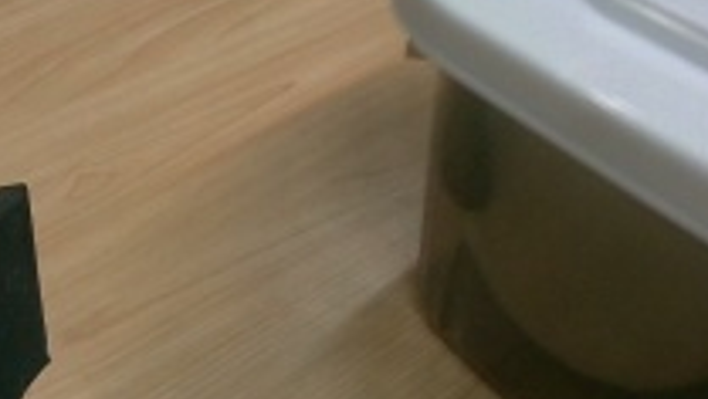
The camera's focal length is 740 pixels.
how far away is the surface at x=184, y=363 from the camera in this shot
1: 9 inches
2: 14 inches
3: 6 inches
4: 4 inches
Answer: 1
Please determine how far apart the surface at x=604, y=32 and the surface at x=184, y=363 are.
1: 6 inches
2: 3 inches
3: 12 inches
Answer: 1
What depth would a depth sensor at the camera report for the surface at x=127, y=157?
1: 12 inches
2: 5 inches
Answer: 1
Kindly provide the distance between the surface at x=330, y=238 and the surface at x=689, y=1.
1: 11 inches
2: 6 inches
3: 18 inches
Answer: 2
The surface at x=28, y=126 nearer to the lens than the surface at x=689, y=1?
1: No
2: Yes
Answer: 1
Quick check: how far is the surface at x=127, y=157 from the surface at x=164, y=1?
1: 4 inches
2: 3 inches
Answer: 1
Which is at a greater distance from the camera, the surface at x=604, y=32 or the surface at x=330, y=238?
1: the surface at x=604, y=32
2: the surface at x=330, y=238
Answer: 2
